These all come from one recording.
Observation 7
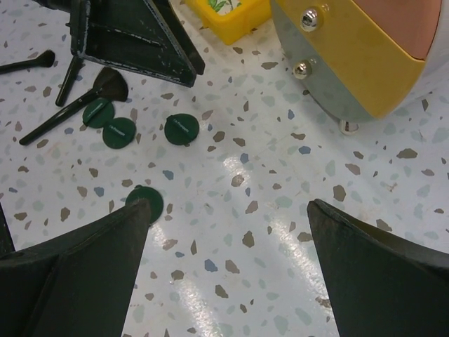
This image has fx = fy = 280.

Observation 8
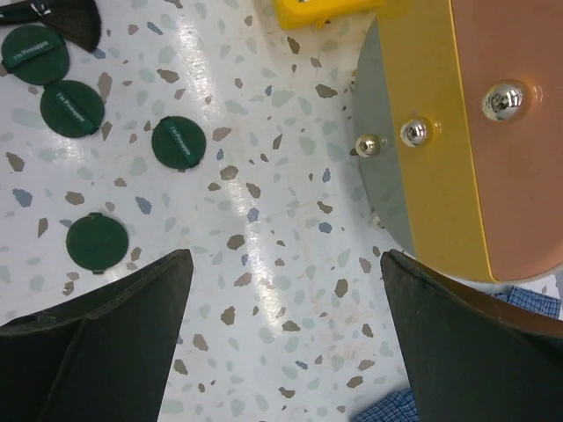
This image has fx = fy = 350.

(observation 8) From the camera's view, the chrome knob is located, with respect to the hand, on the right.
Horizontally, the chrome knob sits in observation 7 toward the right.
